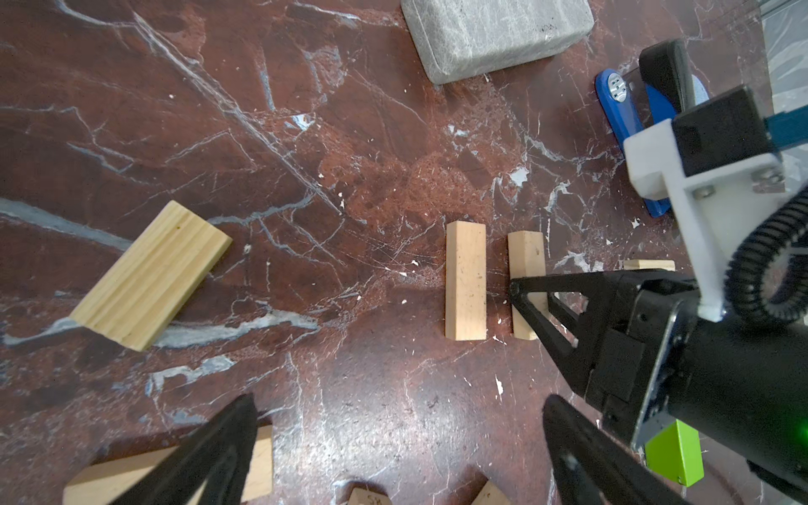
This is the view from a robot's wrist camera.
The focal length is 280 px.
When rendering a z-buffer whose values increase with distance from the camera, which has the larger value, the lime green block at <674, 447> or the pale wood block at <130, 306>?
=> the lime green block
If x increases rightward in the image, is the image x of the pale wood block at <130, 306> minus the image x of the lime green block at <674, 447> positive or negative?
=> negative
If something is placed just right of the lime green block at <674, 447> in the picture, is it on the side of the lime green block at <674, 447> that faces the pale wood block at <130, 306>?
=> no
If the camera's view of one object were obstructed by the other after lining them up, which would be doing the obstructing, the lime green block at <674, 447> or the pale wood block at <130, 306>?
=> the pale wood block
